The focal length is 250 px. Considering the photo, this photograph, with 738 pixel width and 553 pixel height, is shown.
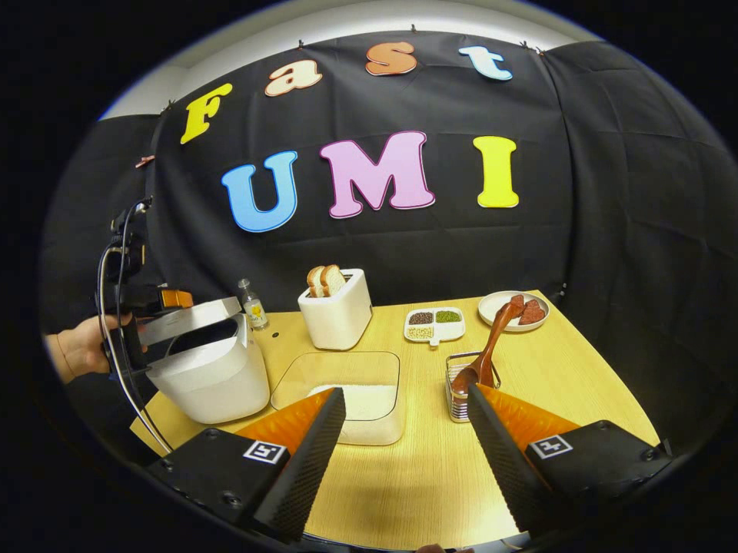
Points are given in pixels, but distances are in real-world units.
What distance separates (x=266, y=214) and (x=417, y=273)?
0.61 m

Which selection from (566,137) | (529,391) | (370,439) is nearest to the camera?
(370,439)

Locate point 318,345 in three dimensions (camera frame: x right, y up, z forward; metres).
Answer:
(-0.135, -0.201, 0.614)

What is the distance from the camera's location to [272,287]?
3.082ft

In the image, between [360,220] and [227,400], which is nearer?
[227,400]

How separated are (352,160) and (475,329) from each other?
2.318ft

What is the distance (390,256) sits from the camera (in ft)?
2.83

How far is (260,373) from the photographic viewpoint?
1.383ft

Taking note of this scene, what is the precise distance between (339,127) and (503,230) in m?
0.72

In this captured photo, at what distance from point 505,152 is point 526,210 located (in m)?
0.26

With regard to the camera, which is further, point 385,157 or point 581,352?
point 385,157

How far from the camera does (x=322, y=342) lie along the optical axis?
1.978 ft

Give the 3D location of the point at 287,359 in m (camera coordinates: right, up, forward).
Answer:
(-0.217, -0.242, 0.588)

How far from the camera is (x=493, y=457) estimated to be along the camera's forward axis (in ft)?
0.23

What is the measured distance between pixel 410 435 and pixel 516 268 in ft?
2.56

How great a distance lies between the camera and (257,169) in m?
0.78

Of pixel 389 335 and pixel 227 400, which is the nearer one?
pixel 227 400

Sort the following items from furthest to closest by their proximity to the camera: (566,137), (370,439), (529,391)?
(566,137) > (529,391) > (370,439)

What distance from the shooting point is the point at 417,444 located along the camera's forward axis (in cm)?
28.6

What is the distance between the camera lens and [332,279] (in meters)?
0.61

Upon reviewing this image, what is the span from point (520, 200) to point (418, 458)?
2.968 feet

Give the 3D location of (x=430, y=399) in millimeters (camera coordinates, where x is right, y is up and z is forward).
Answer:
(103, -249, 383)

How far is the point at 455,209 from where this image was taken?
0.77m
